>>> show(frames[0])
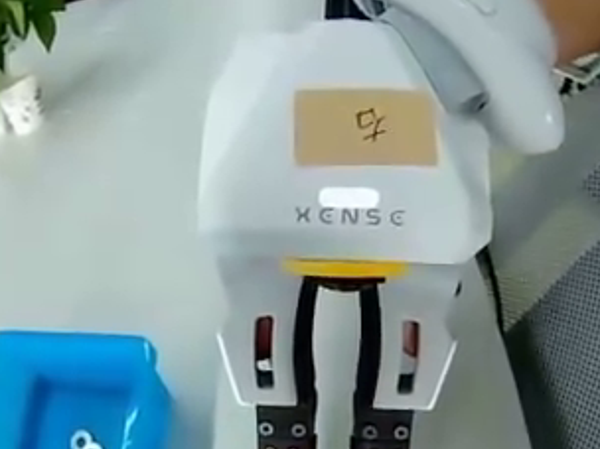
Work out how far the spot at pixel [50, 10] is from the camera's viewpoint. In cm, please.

about 45.1 centimeters

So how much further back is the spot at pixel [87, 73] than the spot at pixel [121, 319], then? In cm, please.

about 35.7 centimeters

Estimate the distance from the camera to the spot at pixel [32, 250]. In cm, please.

about 32.2 centimeters

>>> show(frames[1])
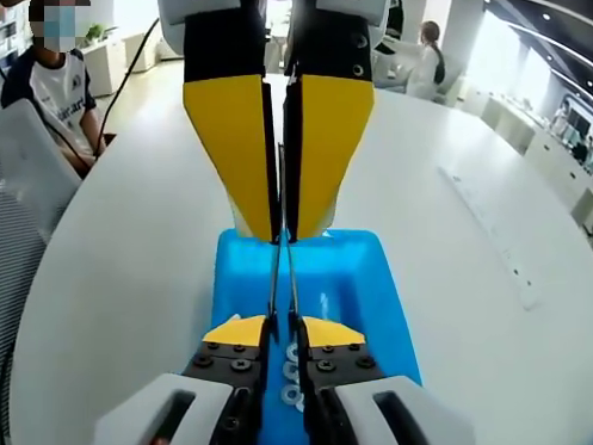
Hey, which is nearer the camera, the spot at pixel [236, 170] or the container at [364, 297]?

the spot at pixel [236, 170]

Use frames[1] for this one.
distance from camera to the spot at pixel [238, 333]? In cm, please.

about 8.9 centimeters

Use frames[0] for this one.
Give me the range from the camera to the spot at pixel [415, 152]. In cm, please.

about 7.2 centimeters

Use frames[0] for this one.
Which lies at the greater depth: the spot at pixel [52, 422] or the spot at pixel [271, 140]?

the spot at pixel [52, 422]

